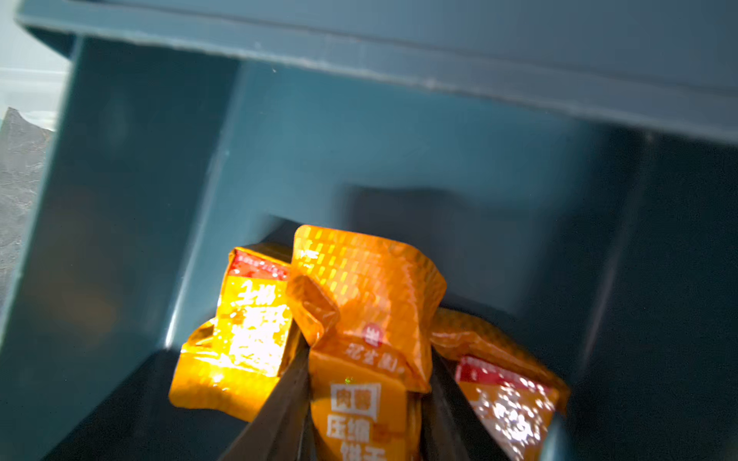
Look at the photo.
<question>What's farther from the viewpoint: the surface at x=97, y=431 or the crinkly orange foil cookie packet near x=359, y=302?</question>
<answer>I think the surface at x=97, y=431.</answer>
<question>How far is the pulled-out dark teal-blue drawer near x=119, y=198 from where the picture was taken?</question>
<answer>Somewhere near 10 cm.</answer>
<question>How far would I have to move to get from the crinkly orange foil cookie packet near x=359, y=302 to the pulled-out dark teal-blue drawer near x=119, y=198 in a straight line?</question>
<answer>Straight line: 10 cm.</answer>
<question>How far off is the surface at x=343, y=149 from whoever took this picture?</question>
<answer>I'd say 12 cm.</answer>
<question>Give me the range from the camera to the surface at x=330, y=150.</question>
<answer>It's 12 cm away.</answer>
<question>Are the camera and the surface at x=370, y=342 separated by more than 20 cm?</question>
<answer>No</answer>
